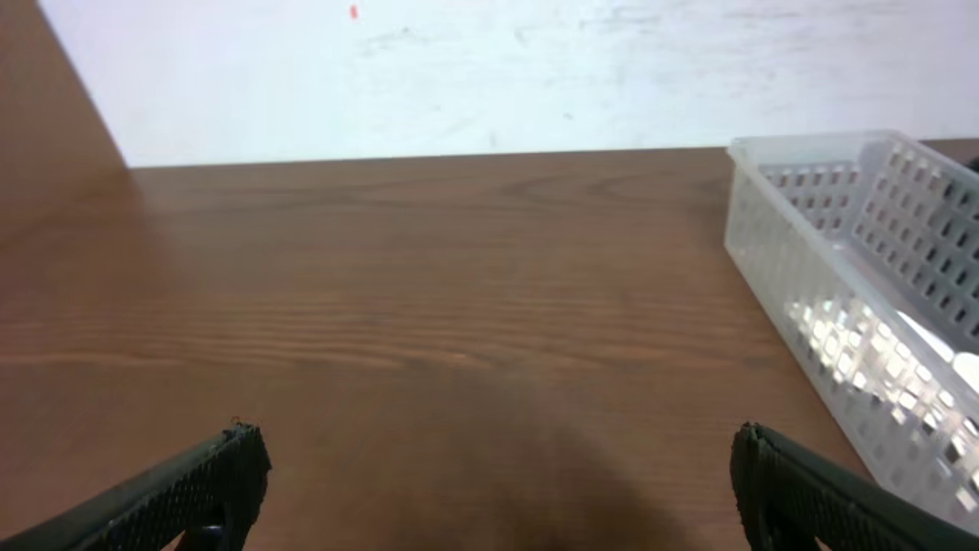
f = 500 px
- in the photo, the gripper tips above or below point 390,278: below
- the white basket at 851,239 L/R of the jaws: right
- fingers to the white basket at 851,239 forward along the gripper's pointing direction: 309 mm
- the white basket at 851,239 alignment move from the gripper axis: right by 296 mm, down by 80 mm
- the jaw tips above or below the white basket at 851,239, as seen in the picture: below
